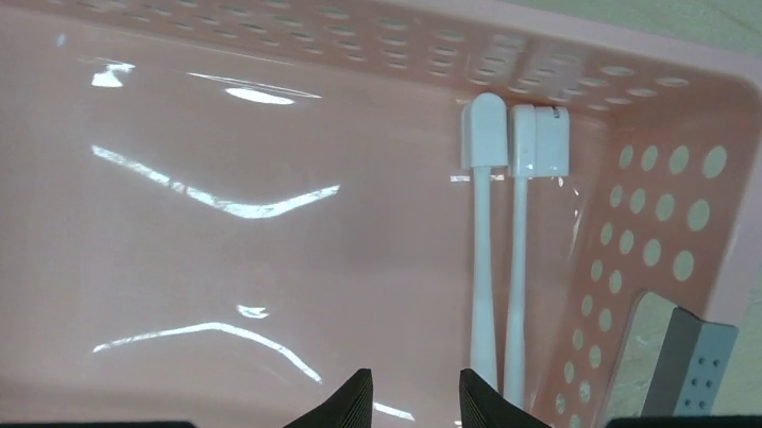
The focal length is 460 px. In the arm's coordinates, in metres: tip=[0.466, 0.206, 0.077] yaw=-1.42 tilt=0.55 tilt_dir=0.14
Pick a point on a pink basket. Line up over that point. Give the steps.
Pink basket: at (751, 181)
Where the gripper would land: (416, 316)
Gap right in the picture: about 0.084 m
Gap up in the picture: about 0.060 m
Picture right, in the arm's axes = (cos(yaw), sin(yaw)) = (cos(-1.42), sin(-1.42)) = (0.150, -0.989)
Picture up, in the arm's axes = (-sin(yaw), cos(yaw)) = (0.989, 0.150)
Move = gap right * picture right + gap up * picture up = 0.084 * (0.150, -0.989) + 0.060 * (0.989, 0.150) = (0.072, -0.074) m
Goal = tip + move = (0.466, 0.206) + (0.072, -0.074) = (0.538, 0.132) m
Distance to move = sqrt(0.072^2 + (-0.074)^2) = 0.103 m
Lined up to begin with (within 0.02 m)? 0.103 >= 0.02, so no
